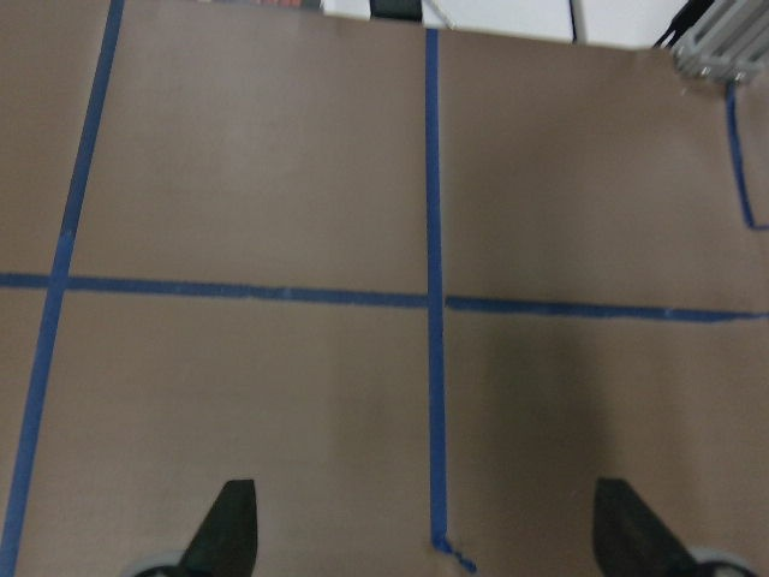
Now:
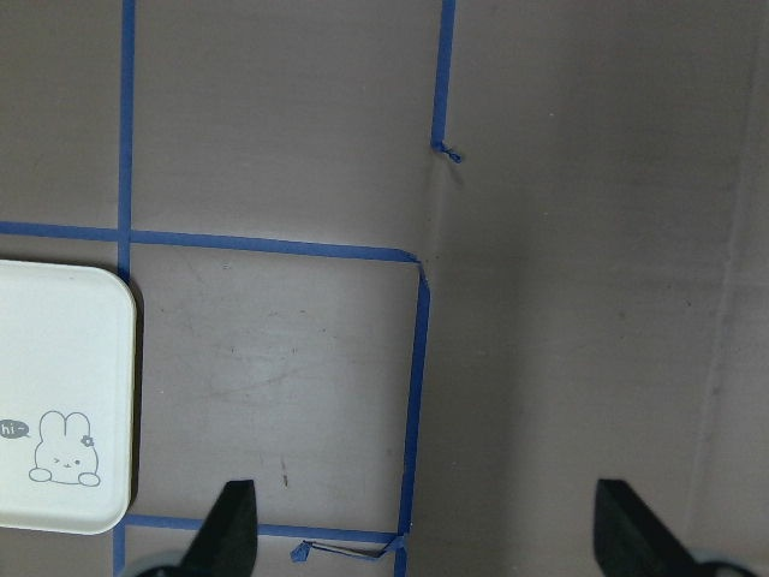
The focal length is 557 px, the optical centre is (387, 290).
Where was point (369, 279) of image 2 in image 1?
out of view
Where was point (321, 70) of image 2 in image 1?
[296, 377]
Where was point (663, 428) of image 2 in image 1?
out of view
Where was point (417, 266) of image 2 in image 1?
out of view
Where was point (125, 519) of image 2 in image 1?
out of view
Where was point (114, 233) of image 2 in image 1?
out of view
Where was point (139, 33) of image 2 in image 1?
[68, 339]
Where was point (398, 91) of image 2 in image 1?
[391, 400]
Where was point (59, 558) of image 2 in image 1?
out of view
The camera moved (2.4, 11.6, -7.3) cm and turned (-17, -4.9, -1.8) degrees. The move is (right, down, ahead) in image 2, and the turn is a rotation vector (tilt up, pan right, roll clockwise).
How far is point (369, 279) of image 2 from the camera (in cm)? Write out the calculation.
Match in image 1: out of view, so can't triangulate
Estimated depth ≈ 44.1 cm
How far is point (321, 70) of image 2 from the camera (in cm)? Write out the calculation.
Match in image 1: (296, 377)
Lens distortion: small
Corrected for the turn = (296, 377) rotated by (17, 4.9, 1.8) degrees = (345, 208)
Shift in y = 208 − 70 = 138 px
Pixels from centre = 208 − 290 = -82 px
Depth = (focal length × move down − pixels from centre × move ahead) ÷ shift = (557 × 11.6 − (-82) × (-7.3)) ÷ 138 = (6461.2 − 598.6) ÷ 138 = 5862.6 ÷ 138 = 42.5 cm
